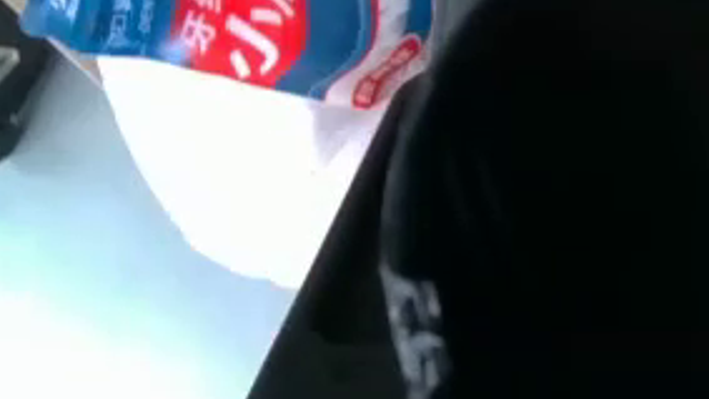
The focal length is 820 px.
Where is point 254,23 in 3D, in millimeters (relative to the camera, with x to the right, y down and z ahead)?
(-37, -69, 327)

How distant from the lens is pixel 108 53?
301mm

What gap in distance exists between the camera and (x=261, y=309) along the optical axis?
144.9 centimetres

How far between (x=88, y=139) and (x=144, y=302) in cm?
40.7

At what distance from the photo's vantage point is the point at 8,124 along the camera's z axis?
194.5cm

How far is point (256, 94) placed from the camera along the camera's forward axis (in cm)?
36.6

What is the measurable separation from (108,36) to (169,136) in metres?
0.052

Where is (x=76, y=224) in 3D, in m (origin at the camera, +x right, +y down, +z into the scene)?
(-0.548, 0.046, 1.799)

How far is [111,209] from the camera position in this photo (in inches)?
68.67

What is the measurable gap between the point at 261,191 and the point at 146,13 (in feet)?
0.288

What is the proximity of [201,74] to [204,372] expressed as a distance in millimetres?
1244

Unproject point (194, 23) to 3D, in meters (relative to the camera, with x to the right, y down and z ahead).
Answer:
(-0.057, -0.064, 0.310)

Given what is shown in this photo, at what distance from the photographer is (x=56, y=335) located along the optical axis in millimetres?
1767

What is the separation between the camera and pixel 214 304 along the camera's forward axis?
1.523m

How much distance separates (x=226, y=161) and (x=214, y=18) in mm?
64

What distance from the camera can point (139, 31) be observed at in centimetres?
30.1

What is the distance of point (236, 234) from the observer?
0.333 metres
